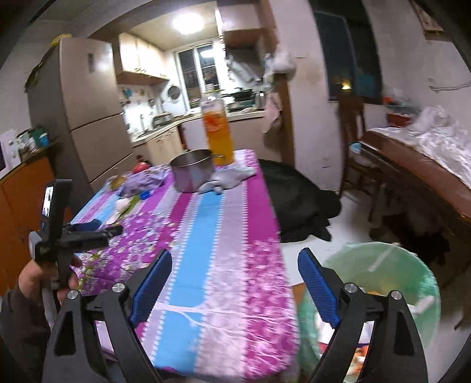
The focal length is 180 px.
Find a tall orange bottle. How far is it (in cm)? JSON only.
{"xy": [215, 118], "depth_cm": 55.2}
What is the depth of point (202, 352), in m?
0.165
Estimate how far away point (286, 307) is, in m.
0.205
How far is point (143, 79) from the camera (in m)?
2.053
